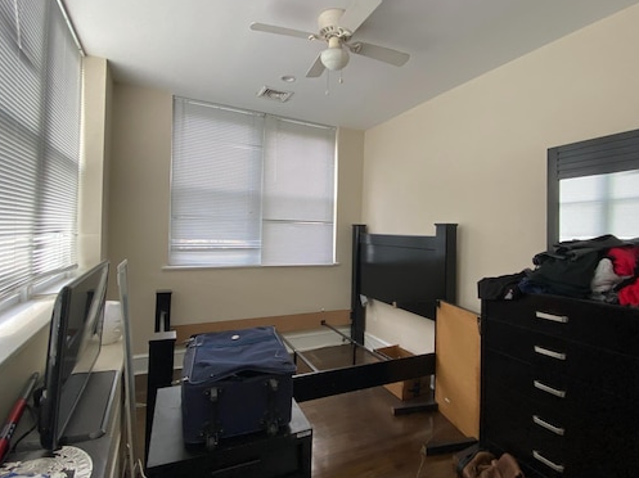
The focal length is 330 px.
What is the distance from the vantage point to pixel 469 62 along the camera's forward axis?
2382 mm

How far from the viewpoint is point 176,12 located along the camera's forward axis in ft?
6.51

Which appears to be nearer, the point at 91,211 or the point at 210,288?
the point at 91,211

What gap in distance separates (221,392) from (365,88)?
2.68 meters

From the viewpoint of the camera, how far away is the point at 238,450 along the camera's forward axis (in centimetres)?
115

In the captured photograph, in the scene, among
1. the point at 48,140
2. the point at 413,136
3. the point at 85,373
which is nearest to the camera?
the point at 85,373

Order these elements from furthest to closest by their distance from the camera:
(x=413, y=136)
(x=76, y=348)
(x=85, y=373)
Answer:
(x=413, y=136)
(x=85, y=373)
(x=76, y=348)

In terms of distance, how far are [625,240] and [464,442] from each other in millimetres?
1563

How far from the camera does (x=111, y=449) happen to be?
124 cm

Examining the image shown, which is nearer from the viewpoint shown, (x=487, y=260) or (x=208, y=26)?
(x=208, y=26)

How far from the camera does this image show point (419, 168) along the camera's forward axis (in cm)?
329

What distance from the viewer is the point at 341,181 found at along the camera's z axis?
162 inches

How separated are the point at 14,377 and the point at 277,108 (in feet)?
9.93

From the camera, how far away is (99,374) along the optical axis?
1640mm

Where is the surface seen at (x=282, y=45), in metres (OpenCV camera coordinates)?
(-0.25, -1.34, 2.28)

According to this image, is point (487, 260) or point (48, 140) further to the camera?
point (487, 260)

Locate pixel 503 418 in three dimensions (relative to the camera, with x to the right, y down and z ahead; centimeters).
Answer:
(107, 104, 189)

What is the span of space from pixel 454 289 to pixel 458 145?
126cm

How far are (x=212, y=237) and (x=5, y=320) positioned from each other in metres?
2.23

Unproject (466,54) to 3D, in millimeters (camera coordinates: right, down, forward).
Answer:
(1047, -1310, 2275)

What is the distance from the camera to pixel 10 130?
4.88 feet

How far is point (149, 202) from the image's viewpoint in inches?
130

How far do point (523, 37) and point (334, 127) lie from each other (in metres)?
2.30
